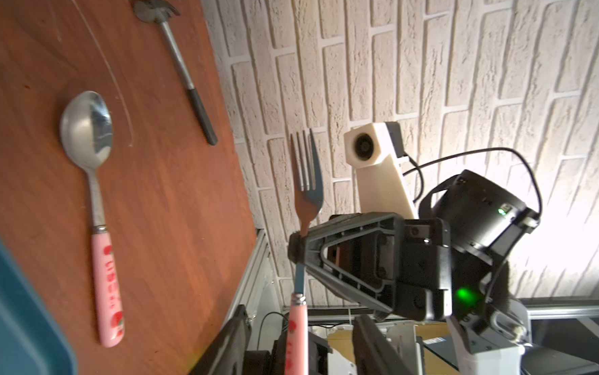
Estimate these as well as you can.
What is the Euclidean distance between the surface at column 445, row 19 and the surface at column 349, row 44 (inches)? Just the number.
6.7
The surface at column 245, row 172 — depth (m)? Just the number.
0.533
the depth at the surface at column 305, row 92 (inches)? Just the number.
18.5
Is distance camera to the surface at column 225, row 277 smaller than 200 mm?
Nope.
